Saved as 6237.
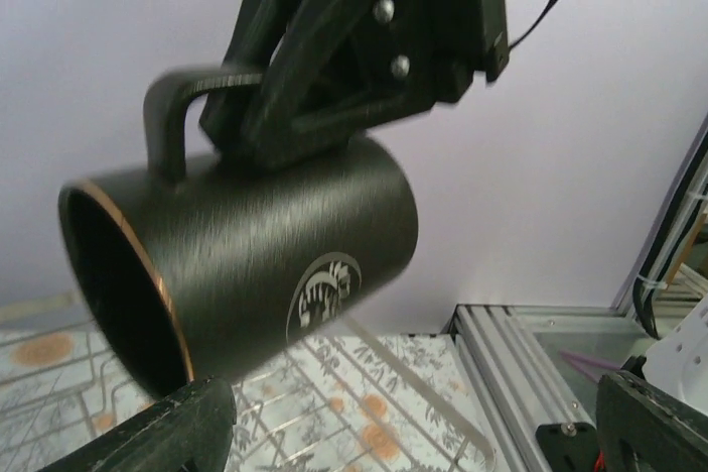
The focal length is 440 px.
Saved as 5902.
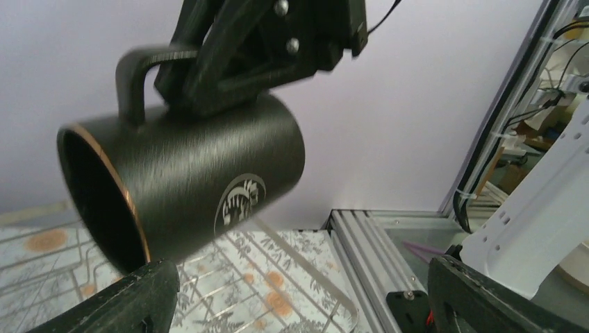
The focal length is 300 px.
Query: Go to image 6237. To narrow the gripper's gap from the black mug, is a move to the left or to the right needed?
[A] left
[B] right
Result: [A] left
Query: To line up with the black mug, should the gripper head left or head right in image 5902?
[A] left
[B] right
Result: [A] left
